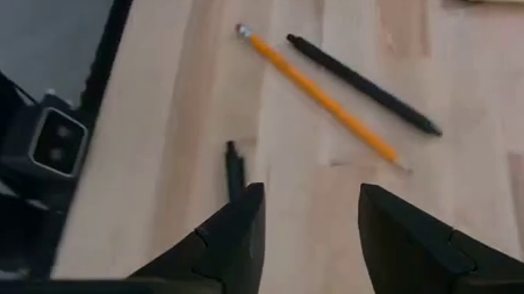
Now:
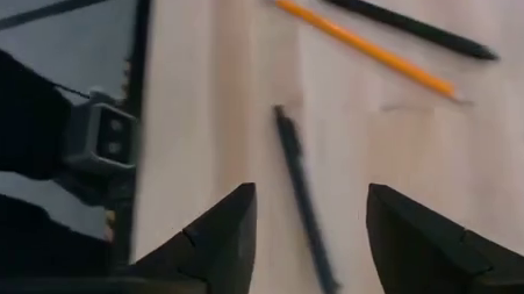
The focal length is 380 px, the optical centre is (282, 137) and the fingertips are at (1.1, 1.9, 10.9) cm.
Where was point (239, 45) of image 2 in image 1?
[206, 75]
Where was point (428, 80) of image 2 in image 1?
[376, 143]
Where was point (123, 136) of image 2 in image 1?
[69, 144]
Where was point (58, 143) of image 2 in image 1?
[0, 140]
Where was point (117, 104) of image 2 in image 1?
[70, 110]
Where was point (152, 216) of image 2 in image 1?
[82, 232]
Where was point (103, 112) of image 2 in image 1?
[51, 117]
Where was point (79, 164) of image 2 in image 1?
[15, 165]
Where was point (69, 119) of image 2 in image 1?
[13, 118]
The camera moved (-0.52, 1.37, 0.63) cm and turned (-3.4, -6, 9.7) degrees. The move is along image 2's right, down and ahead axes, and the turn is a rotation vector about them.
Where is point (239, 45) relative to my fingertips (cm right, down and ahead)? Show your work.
In image 1: (206, 75)
Lens distortion: small
With the camera's turn undone = (206, 75) rotated by (3.4, 6, -9.7) degrees = (235, 63)
Parallax in y = 63 − 45 = 18 px
Pixels from centre = 63 − 137 = -74 px
Depth = (focal length × move down − pixels from centre × move ahead) ÷ parallax = (380 × 1.37 − (-74) × 0.63) ÷ 18 = (520.6 − (-46.62)) ÷ 18 = 567.22 ÷ 18 = 31.5 cm
Right of the camera = (x − centre x) × depth ÷ focal length = (239 − 282) × 31.5 ÷ 380 = -3.6 cm
Down from the camera = (y − centre y) × depth ÷ focal length = (45 − 137) × 31.5 ÷ 380 = -7.6 cm
From the fingertips = (right, down, depth) − fingertips = (-3.6, -7.6, 31.5) − (1.1, 1.9, 10.9) = (-4.7, -9.5, 20.6) cm
Is that point where the fingertips would close? no
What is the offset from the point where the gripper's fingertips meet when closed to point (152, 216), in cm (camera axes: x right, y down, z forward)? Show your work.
In image 1: (82, 232)
Lens distortion: small
With the camera's turn undone = (82, 232) rotated by (3.4, 6, -9.7) degrees = (148, 232)
Parallax in y = 232 − 216 = 16 px
Pixels from centre = 232 − 137 = 95 px
Depth = (focal length × move down − pixels from centre × move ahead) ÷ parallax = (380 × 1.37 − 95 × 0.63) ÷ 16 = (520.6 − 59.85) ÷ 16 = 460.75 ÷ 16 = 28.8 cm
Right of the camera = (x − centre x) × depth ÷ focal length = (152 − 282) × 28.8 ÷ 380 = -9.9 cm
Down from the camera = (y − centre y) × depth ÷ focal length = (216 − 137) × 28.8 ÷ 380 = 6.0 cm
From the fingertips = (right, down, depth) − fingertips = (-9.9, 6.0, 28.8) − (1.1, 1.9, 10.9) = (-11.0, 4.1, 17.9) cm
Is that point where the fingertips would close? no
